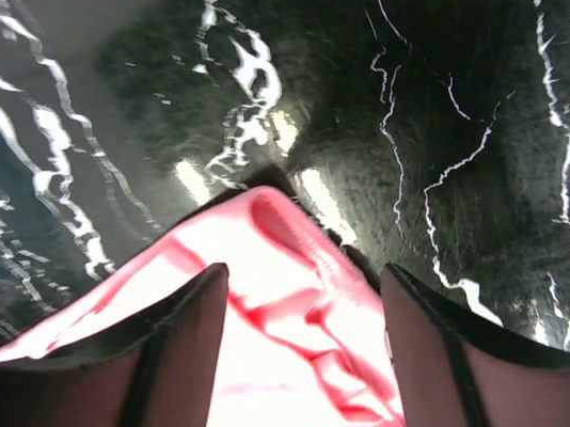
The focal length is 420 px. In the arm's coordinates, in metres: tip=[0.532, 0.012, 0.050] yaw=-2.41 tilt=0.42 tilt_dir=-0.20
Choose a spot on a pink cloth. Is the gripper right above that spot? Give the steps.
Pink cloth: at (305, 397)
Going straight down, the gripper lands at: (326, 220)
Error right in the image ≈ -0.008 m
Error up in the image ≈ -0.114 m
Image right, in the arm's axes = (cos(yaw), sin(yaw)) = (cos(-2.41), sin(-2.41)) = (-0.744, -0.668)
Image up, in the arm's axes = (-sin(yaw), cos(yaw)) = (0.668, -0.744)
Move = error right × image right + error up × image up = -0.008 × (-0.744, -0.668) + (-0.114) × (0.668, -0.744) = (-0.070, 0.090) m
Goal = tip + move = (0.532, 0.012) + (-0.070, 0.090) = (0.462, 0.102) m
Distance to move = √((-0.070)² + 0.090²) = 0.114 m
Lined up (within 0.02 m)? 0.114 ≥ 0.02, so no
